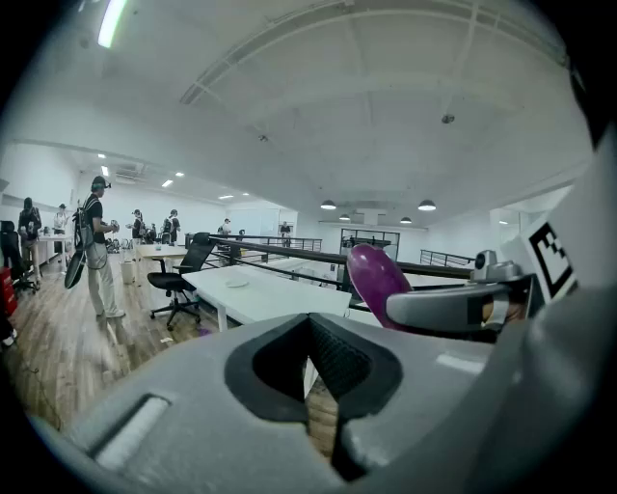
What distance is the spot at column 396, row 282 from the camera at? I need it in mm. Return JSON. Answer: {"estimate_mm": 126}
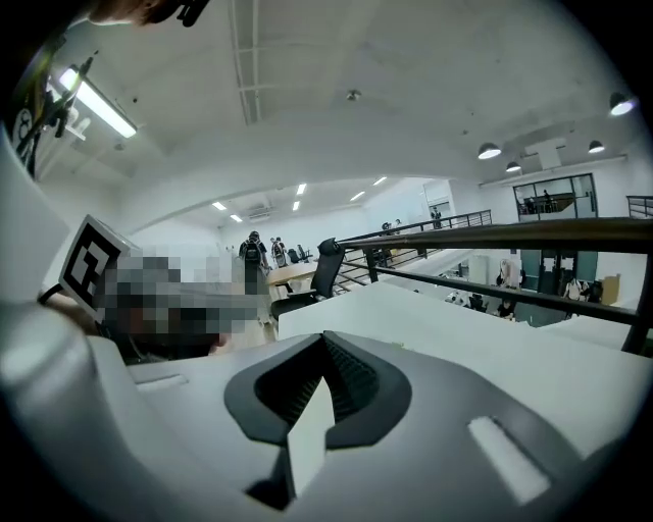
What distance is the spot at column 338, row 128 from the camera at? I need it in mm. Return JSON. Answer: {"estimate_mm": 2458}
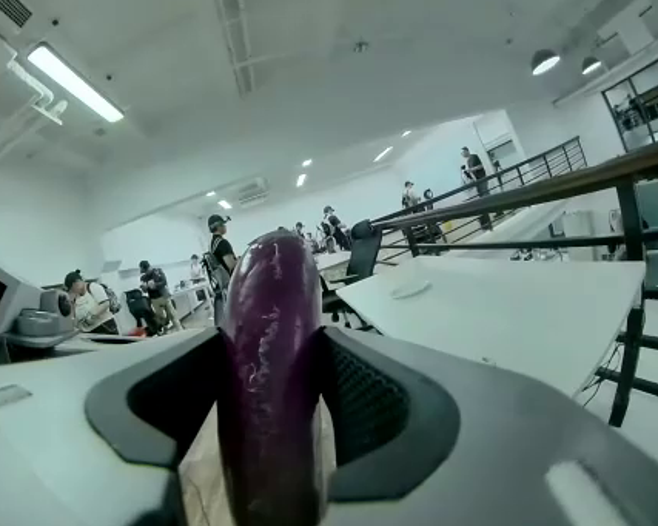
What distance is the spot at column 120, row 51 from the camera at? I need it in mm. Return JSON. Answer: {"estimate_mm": 1083}
